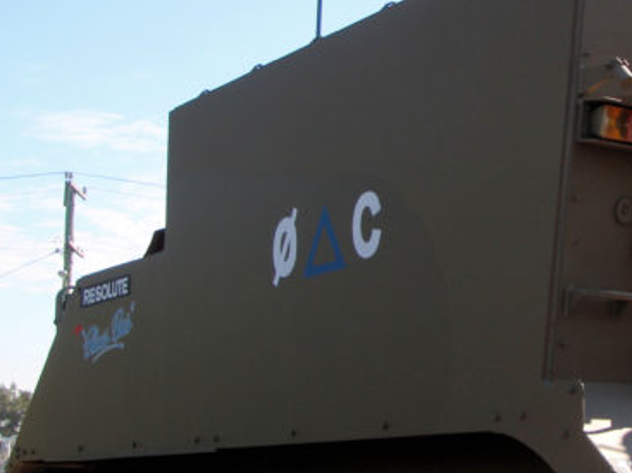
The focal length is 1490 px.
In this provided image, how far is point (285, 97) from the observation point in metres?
8.59

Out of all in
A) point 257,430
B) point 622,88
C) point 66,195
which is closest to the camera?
point 622,88

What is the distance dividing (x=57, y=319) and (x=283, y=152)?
11.3 ft

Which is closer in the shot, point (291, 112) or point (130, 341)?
point (291, 112)

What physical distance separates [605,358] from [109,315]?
492 centimetres

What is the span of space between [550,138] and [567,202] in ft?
0.98

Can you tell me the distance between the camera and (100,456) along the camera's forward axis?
33.8 feet

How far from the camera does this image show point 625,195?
6.31 meters

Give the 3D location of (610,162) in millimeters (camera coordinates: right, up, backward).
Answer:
(1255, 315, -6271)

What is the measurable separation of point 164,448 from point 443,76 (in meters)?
3.48

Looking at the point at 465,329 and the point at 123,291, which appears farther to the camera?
the point at 123,291

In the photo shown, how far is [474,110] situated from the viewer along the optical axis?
22.3ft

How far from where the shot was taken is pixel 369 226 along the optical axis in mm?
7569

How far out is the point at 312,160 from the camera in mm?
8205

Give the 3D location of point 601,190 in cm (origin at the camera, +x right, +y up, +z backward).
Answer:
(121, 20, -625)

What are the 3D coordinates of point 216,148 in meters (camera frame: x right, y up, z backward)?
(-0.61, 0.55, -9.38)

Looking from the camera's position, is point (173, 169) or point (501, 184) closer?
point (501, 184)

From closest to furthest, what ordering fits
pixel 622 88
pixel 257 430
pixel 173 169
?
pixel 622 88, pixel 257 430, pixel 173 169

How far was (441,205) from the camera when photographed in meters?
6.99

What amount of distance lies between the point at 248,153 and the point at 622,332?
3.26 m

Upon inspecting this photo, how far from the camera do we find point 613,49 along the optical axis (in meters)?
6.28

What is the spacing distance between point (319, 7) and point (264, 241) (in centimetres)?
252

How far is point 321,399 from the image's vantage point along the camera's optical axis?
780 cm
